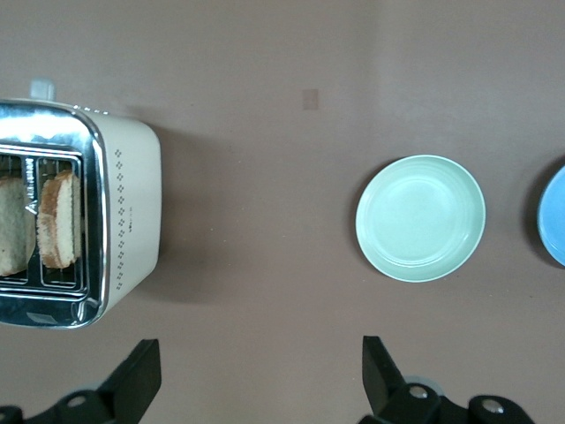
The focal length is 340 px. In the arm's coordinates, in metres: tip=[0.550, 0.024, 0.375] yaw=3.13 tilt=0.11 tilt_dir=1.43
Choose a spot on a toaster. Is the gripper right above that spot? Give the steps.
Toaster: at (49, 139)
Going straight down, the gripper lands at: (282, 207)
Error right in the picture ≈ -0.228 m
Error up in the picture ≈ 0.105 m
Picture right, in the arm's axes = (cos(yaw), sin(yaw)) = (cos(3.13), sin(3.13)) = (-1.000, 0.012)
Picture up, in the arm's axes = (-sin(yaw), cos(yaw)) = (-0.012, -1.000)
Move = error right * picture right + error up * picture up = -0.228 * (-1.000, 0.012) + 0.105 * (-0.012, -1.000) = (0.227, -0.108) m
Target = tip + move = (0.550, 0.024) + (0.227, -0.108) = (0.777, -0.084) m
Length of the move = sqrt(0.227^2 + (-0.108)^2) = 0.251 m
Lined up (within 0.02 m)? 0.251 >= 0.02, so no
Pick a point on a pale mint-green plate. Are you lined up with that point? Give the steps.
Pale mint-green plate: at (420, 218)
Going straight down, the gripper lands at: (282, 207)
Error right in the picture ≈ 0.217 m
Error up in the picture ≈ -0.019 m
Picture right, in the arm's axes = (cos(yaw), sin(yaw)) = (cos(3.13), sin(3.13)) = (-1.000, 0.012)
Picture up, in the arm's axes = (-sin(yaw), cos(yaw)) = (-0.012, -1.000)
Move = error right * picture right + error up * picture up = 0.217 * (-1.000, 0.012) + (-0.019) * (-0.012, -1.000) = (-0.217, 0.022) m
Target = tip + move = (0.550, 0.024) + (-0.217, 0.022) = (0.333, 0.046) m
Length of the move = sqrt((-0.217)^2 + 0.022^2) = 0.218 m
Lined up (within 0.02 m)? 0.218 >= 0.02, so no
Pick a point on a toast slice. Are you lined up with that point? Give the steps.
Toast slice: at (59, 238)
Going straight down, the gripper lands at: (282, 207)
Error right in the picture ≈ -0.211 m
Error up in the picture ≈ 0.011 m, after correcting for the viewing angle (in raw pixels, the point is below the landing spot)
Picture right, in the arm's axes = (cos(yaw), sin(yaw)) = (cos(3.13), sin(3.13)) = (-1.000, 0.012)
Picture up, in the arm's axes = (-sin(yaw), cos(yaw)) = (-0.012, -1.000)
Move = error right * picture right + error up * picture up = -0.211 * (-1.000, 0.012) + 0.011 * (-0.012, -1.000) = (0.211, -0.014) m
Target = tip + move = (0.550, 0.024) + (0.211, -0.014) = (0.761, 0.010) m
Length of the move = sqrt(0.211^2 + (-0.014)^2) = 0.211 m
Lined up (within 0.02 m)? 0.211 >= 0.02, so no
